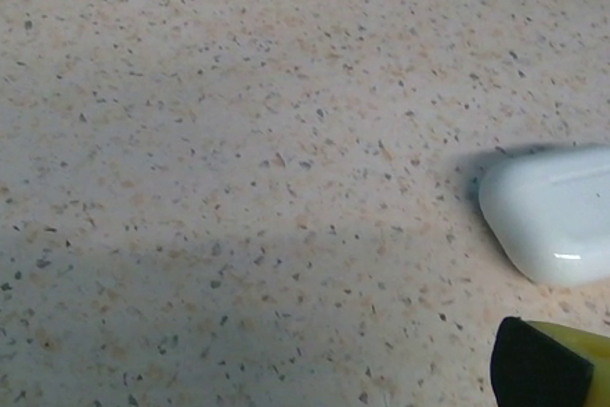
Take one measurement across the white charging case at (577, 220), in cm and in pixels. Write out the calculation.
Actual size ≈ 4.6 cm
Endpoints: (562, 148), (590, 281)
Size in pixels = √((590 − 562)² + (281 − 148)²) = 136 px
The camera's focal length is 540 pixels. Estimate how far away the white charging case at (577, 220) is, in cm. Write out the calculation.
Depth = focal length × actual size / size in pixels = 540 × 4.6 / 136 = 18.3 cm
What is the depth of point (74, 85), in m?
0.209
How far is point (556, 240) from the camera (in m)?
0.162
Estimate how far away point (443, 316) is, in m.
0.165
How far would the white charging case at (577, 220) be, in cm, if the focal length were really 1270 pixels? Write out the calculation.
Depth = focal length × actual size / size in pixels = 1270 × 4.6 / 136 = 43.0 cm
